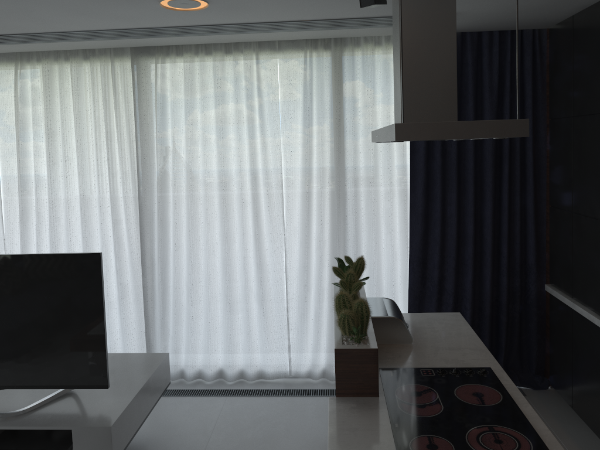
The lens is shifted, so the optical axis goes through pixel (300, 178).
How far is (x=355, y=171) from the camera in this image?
3.81 m

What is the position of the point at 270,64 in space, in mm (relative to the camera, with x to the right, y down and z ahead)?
(-217, -841, 3795)

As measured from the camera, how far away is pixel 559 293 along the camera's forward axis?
3.45 meters

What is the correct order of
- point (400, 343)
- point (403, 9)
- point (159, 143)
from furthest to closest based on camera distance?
1. point (159, 143)
2. point (400, 343)
3. point (403, 9)

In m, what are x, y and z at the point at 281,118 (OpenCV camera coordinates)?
(-0.14, -0.45, 3.83)

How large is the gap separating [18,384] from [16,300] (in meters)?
0.44

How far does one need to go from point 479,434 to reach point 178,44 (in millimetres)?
3064

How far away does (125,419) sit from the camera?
2.60 meters

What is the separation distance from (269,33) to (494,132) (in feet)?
6.90

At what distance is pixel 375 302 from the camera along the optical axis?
290 cm

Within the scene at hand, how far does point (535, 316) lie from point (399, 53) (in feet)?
8.02

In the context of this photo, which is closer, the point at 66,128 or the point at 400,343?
the point at 400,343

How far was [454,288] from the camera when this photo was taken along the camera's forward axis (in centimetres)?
375

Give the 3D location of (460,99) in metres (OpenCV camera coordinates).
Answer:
(1.15, -0.56, 3.70)

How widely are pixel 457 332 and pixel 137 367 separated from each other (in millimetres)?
1870

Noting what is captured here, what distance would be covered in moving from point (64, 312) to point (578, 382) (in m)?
3.08

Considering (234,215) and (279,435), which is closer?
(279,435)

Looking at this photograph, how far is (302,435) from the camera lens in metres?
3.21

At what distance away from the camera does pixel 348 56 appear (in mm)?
3778

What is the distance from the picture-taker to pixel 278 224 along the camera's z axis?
12.7 feet

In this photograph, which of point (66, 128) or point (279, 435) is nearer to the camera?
point (279, 435)

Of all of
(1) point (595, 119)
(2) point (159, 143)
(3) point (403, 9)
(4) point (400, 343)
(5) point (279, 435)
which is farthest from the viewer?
(2) point (159, 143)

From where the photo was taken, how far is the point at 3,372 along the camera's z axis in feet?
8.76
